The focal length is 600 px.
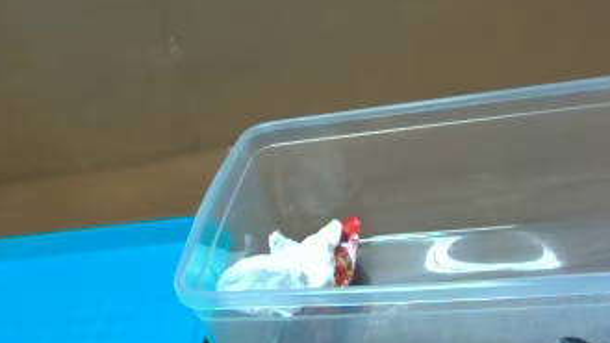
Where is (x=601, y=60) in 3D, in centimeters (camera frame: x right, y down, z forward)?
(27.3, -10.4, 57.6)

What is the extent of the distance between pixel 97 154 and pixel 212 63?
0.172m

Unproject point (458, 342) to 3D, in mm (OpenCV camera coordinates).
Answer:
(61, 68, 250)

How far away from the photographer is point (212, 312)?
0.874 ft

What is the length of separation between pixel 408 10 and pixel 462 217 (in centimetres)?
22.7

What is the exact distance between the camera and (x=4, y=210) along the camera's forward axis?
0.609 meters

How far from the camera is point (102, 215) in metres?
0.560

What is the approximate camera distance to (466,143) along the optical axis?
0.398 metres

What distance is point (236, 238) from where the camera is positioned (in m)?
0.349

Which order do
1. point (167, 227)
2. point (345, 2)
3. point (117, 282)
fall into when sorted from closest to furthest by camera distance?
point (117, 282)
point (167, 227)
point (345, 2)

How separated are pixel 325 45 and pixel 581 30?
0.232 metres

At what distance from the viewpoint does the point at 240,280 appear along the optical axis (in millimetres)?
319

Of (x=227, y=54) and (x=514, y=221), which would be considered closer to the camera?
(x=514, y=221)

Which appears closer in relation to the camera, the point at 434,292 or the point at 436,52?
the point at 434,292

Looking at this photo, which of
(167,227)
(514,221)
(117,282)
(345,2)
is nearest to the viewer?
(514,221)

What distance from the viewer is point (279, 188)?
1.375 ft

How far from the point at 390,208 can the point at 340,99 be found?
0.205 meters

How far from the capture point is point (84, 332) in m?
0.402

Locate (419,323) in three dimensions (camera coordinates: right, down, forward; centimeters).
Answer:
(4.5, 6.1, 24.8)

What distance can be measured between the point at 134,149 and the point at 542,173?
1.365ft

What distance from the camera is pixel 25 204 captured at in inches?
24.12

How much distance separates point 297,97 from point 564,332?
0.402 m

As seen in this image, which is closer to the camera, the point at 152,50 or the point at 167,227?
the point at 167,227
